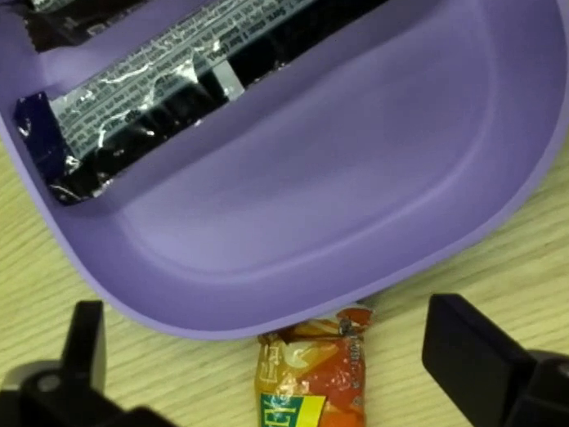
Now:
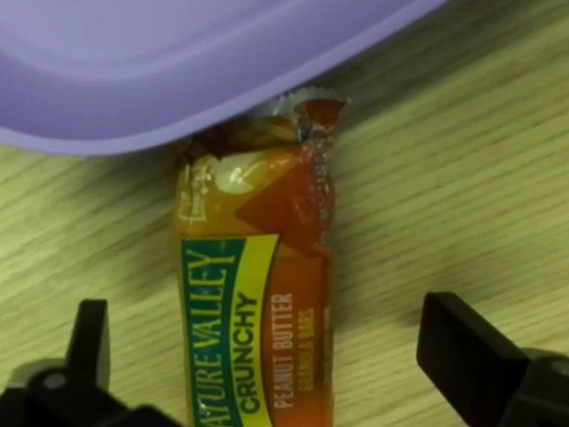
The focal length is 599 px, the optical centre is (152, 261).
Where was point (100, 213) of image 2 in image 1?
[206, 366]
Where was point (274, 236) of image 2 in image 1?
[322, 397]
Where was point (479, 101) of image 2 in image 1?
hidden
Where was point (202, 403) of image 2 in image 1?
out of view
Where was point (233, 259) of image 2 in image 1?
[294, 410]
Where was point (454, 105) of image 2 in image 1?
hidden
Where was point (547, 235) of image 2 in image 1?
hidden
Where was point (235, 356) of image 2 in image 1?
out of view
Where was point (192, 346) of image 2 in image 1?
out of view
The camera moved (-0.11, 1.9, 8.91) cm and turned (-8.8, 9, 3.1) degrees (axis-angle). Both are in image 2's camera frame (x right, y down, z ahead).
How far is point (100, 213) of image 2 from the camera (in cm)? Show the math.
In image 1: (206, 366)
Lens distortion: small
Corrected for the turn = (206, 366) rotated by (8.8, -9, -3.1) degrees = (115, 272)
Disparity in y = 272 - 213 = 59 px
Pixels from centre = 272 - 261 = 11 px
Depth = (focal length × move down - pixels from centre × move ahead) / disparity = (599 × 1.9 - 11 × 8.91) / 59 = (1138.1 - 98.01) / 59 = 1040.09 / 59 = 17.6 cm
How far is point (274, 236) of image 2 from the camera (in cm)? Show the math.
In image 1: (322, 397)
Lens distortion: small
Corrected for the turn = (322, 397) rotated by (8.8, -9, -3.1) degrees = (226, 294)
Disparity in y = 294 - 236 = 58 px
Pixels from centre = 294 - 261 = 33 px
Depth = (focal length × move down - pixels from centre × move ahead) / disparity = (599 × 1.9 - 33 × 8.91) / 58 = (1138.1 - 294.03) / 58 = 844.07 / 58 = 14.6 cm
